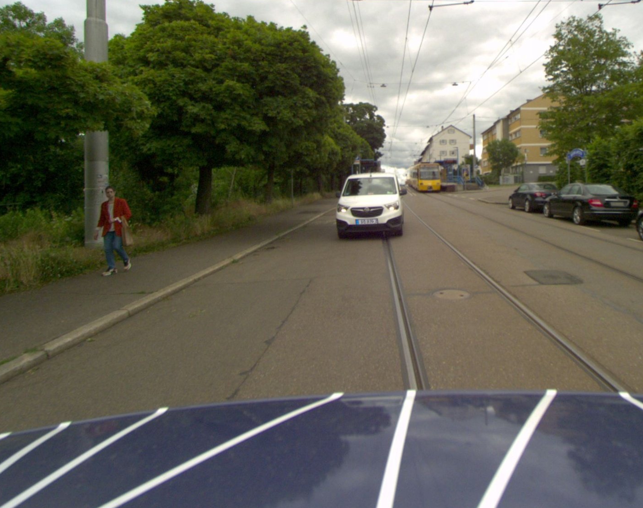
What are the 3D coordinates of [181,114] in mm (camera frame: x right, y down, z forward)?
(-3214, -3350, 10415)

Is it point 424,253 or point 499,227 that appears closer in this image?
point 424,253

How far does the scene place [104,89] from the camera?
7101 millimetres

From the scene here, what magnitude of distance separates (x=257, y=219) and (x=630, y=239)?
13953mm

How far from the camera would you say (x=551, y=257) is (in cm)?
752

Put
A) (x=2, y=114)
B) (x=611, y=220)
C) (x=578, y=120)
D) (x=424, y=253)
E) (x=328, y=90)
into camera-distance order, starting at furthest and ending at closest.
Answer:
(x=578, y=120) → (x=611, y=220) → (x=328, y=90) → (x=424, y=253) → (x=2, y=114)

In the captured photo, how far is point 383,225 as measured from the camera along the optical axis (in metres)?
10.6

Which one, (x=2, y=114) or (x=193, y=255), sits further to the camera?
(x=193, y=255)

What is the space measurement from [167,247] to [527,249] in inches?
346

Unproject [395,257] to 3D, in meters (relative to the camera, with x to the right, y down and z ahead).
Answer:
(1.66, 0.08, 8.95)

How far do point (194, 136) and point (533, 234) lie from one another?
354 inches

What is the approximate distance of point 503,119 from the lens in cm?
6158

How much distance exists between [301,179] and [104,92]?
2314cm

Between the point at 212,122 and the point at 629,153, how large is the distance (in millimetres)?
15831

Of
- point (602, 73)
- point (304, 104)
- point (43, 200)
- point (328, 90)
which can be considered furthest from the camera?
point (602, 73)

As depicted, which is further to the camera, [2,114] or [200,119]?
[200,119]

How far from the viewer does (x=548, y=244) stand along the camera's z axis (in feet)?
29.1

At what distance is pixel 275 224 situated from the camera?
17476mm

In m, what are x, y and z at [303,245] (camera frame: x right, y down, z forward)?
(-0.36, -0.29, 12.04)

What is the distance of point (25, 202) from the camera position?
18.5m

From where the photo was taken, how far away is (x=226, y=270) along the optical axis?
926 centimetres

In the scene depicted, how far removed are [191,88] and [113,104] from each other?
406cm

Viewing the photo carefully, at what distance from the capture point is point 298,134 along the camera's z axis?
13048 millimetres
